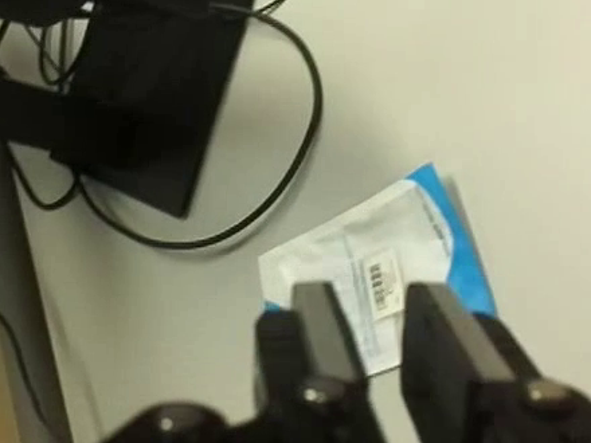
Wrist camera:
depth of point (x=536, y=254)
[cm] 70.1 cm
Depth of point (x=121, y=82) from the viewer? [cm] 104.7 cm
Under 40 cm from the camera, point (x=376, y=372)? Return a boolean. False
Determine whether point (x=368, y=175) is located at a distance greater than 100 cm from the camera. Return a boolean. False
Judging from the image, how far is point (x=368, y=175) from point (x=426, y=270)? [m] 0.109 m
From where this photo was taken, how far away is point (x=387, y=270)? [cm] 76.9 cm
